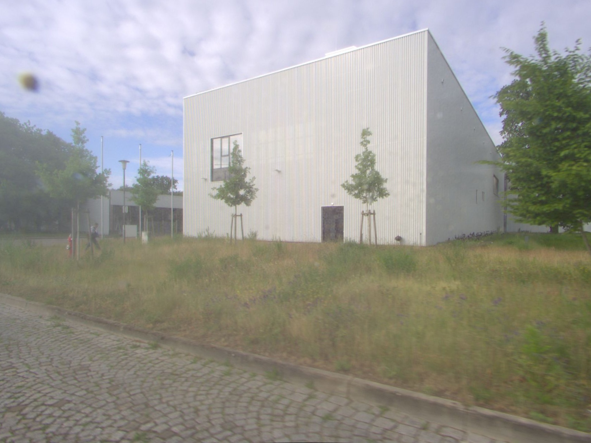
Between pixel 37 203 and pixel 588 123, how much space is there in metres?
51.2

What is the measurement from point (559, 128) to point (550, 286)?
105 inches

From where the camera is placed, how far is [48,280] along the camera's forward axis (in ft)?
29.5

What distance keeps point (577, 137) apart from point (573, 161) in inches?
18.5

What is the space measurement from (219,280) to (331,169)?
21234 mm

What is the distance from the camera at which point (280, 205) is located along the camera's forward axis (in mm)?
31596

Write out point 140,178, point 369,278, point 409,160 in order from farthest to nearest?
point 140,178 → point 409,160 → point 369,278

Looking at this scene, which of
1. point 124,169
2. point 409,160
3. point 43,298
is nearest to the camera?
point 43,298

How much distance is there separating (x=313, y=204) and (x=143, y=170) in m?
13.1

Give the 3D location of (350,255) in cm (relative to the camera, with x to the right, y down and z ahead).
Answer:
(170, 100, 1111)

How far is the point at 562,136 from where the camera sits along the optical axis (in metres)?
6.00

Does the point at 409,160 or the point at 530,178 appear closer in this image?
the point at 530,178

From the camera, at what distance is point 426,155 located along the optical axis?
24545mm

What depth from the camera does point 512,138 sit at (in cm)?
690

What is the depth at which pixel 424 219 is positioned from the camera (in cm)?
2455

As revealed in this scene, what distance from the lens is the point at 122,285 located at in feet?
27.9

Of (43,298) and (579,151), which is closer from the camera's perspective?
(579,151)

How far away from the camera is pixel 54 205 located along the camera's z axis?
149ft

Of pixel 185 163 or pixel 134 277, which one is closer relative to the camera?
pixel 134 277

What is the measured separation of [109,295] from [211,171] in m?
30.1

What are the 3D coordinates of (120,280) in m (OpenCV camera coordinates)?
(-4.32, 1.41, 9.05)

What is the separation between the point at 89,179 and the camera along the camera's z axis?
549 inches

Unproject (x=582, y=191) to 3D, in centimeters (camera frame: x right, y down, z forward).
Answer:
(453, -46, 561)
